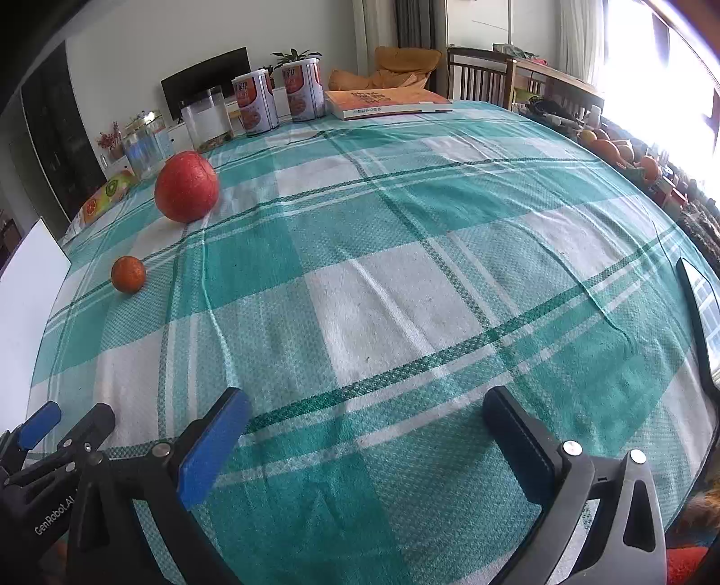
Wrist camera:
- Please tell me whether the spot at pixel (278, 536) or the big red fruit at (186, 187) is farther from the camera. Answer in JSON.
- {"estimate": "big red fruit at (186, 187)"}
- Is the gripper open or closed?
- It's open.
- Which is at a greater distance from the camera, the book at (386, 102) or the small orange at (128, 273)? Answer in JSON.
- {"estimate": "book"}
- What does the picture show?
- A table with a teal and white checked cloth holds a round red fruit, a small orange-brown ball-shaped item, clear containers, two cans and a book, with gripper jaws in the foreground and a room with chairs and a bright window behind.
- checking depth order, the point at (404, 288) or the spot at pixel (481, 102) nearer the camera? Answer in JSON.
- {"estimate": "point at (404, 288)"}
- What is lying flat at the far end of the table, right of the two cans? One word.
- Book
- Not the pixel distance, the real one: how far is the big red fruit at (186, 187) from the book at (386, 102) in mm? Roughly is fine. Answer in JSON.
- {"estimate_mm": 357}
